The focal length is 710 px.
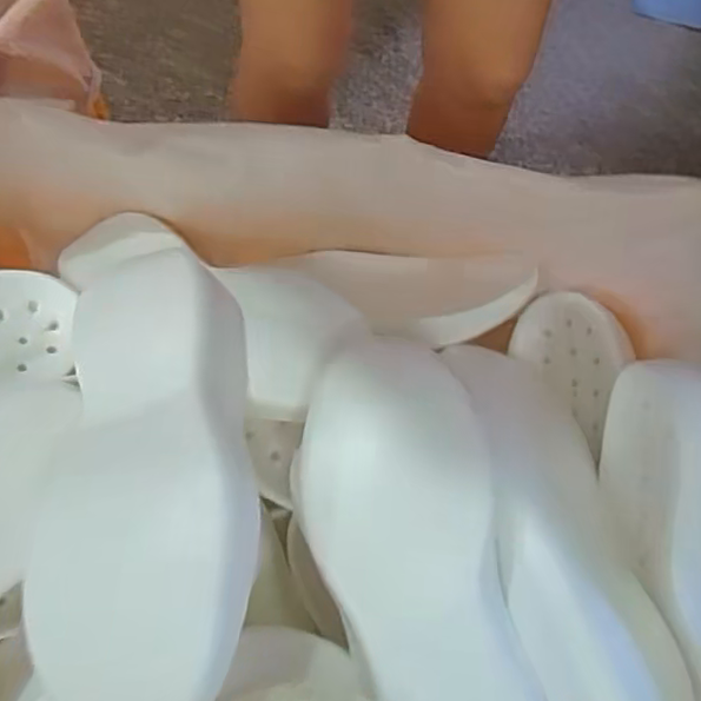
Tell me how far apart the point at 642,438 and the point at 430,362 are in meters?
0.16

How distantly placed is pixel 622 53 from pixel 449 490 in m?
1.13

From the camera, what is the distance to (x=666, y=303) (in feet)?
1.63

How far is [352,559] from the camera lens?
41.5 cm

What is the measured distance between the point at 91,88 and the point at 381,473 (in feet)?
1.99

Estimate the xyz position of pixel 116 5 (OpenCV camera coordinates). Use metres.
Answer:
(-0.409, -0.617, 1.216)

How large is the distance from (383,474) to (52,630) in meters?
0.19

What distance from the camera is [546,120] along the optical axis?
1.16 meters

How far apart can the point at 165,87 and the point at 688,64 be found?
92.9 cm

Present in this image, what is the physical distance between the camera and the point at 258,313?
0.51 m

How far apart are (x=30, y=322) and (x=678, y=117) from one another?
1093 mm

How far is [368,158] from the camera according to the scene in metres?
0.51

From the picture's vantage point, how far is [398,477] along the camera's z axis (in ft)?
1.39

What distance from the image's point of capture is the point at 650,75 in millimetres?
1218

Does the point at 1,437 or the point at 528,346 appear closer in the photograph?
the point at 1,437

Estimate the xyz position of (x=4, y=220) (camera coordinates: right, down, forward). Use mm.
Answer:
(-284, -113, 597)

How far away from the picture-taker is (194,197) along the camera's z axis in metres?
0.54

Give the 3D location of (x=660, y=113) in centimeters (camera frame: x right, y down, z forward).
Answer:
(54.4, -42.0, 117.5)

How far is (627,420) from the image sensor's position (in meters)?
0.49
